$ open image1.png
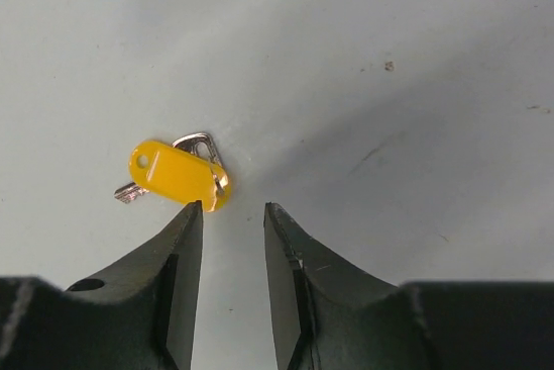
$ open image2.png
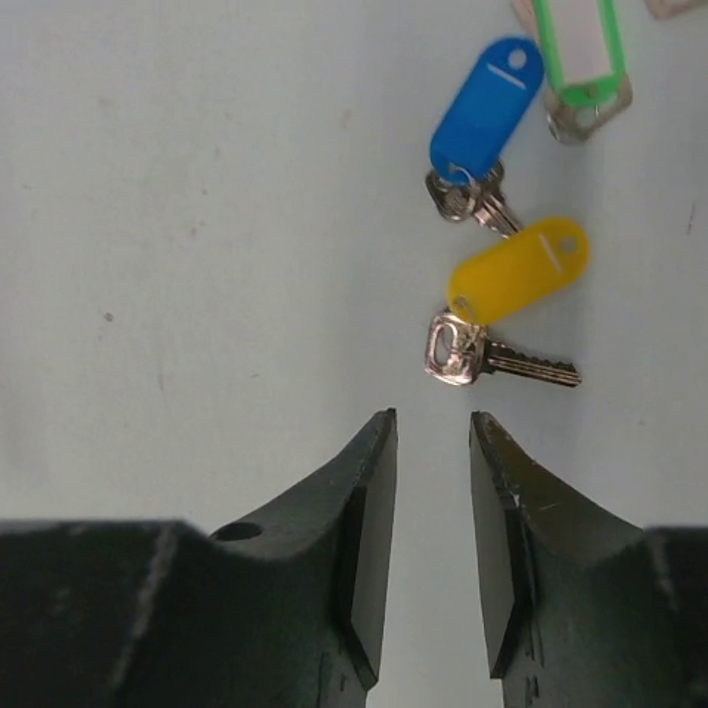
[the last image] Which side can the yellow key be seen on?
right
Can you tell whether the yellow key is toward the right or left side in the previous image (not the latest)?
left
